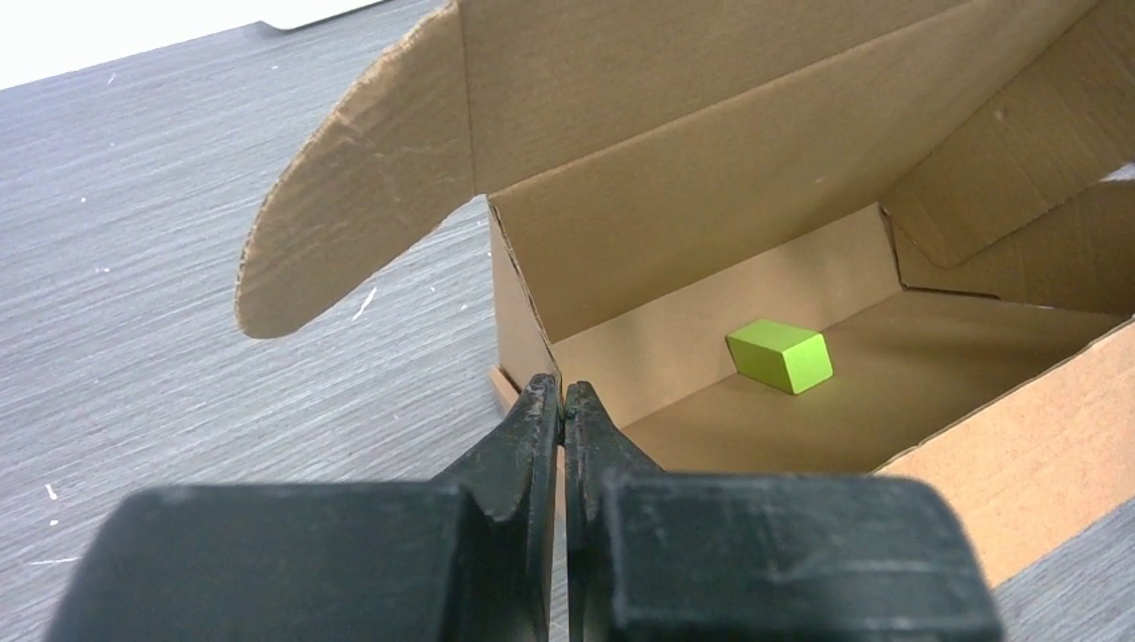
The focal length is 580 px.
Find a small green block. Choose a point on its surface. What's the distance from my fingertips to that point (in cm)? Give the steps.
Where the fingertips would meet: pixel (557, 394), depth: about 14.9 cm
Small green block: pixel (778, 351), depth: about 29.5 cm
Forward = object depth - fingertip depth = 29.5 - 14.9 = 14.6 cm
Right of the fingertips: about 11.0 cm
Down from the fingertips: about -0.4 cm
Distance = sqrt(forward^2 + right^2 + down^2) = sqrt(14.6^2 + 11.0^2 + (-0.4)^2) = 18.3 cm
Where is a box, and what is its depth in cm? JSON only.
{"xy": [837, 159], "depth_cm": 25.0}
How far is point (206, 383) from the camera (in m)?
0.332
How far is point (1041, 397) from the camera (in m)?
0.144
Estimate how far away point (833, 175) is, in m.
0.267
